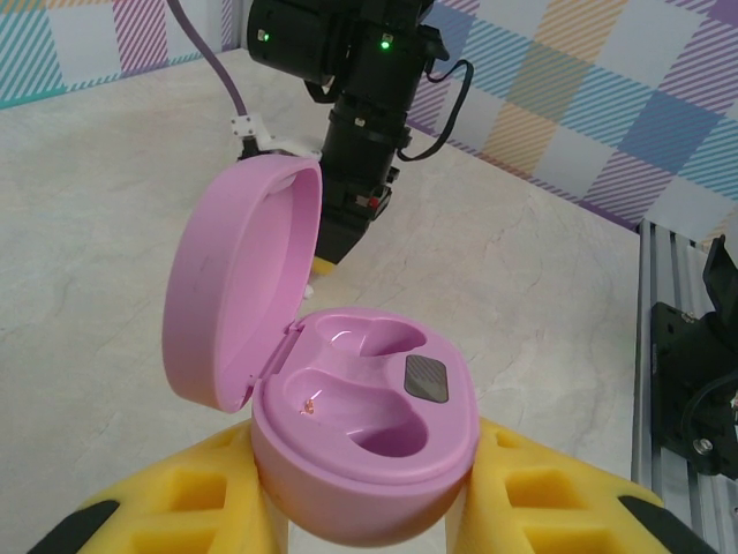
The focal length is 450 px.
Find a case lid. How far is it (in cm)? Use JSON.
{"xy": [270, 247], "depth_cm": 11.2}
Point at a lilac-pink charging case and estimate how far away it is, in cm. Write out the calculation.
Position in the image: (364, 429)
Edges: (195, 209), (432, 524)
Apparent size = √((432 − 195)² + (524 − 209)²) = 394 px
Physical size ≈ 6.3 cm
Distance = focal length × physical size ÷ apparent size = 450 × 6.3 ÷ 394 = 7.2 cm
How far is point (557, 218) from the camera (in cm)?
61.1
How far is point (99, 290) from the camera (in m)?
0.351
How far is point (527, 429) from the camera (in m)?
0.353
